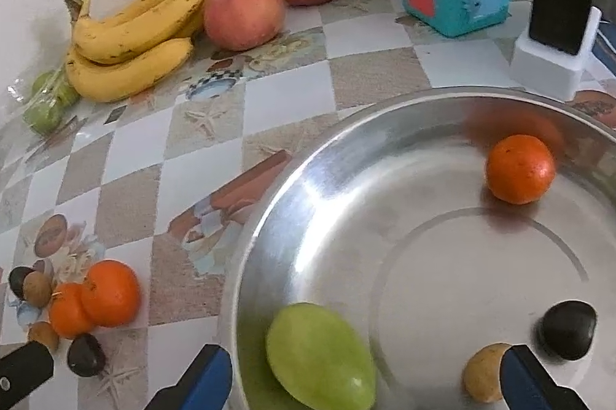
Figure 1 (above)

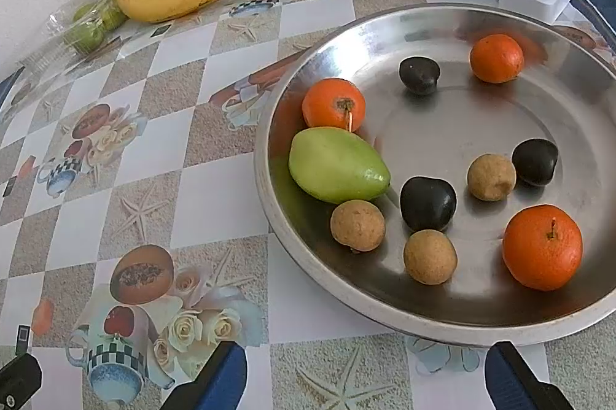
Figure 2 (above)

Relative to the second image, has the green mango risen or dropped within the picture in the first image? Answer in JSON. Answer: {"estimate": "dropped"}
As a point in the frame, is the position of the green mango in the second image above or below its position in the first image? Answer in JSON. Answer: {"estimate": "above"}
